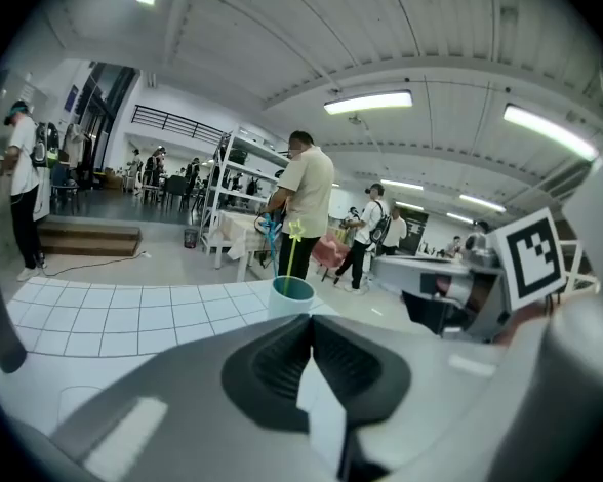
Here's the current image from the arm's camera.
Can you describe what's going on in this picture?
A gripper is held over a white tiled surface, near a teal cup with a yellow stick and a blue stick that have decorative tops. Behind it, several people stand around a large, bright room with shelving and tables. A panel with a black and white square marker is on the right.
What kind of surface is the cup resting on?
A white tiled surface
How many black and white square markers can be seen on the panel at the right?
One
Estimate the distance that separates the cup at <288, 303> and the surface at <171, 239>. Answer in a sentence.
As the crow flies, the cup at <288, 303> to the surface at <171, 239> is 9.6 ft.
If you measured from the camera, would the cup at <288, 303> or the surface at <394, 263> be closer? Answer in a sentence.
Comparing how far the cup at <288, 303> and the surface at <394, 263> are from the camera, the nearer is the surface at <394, 263>.
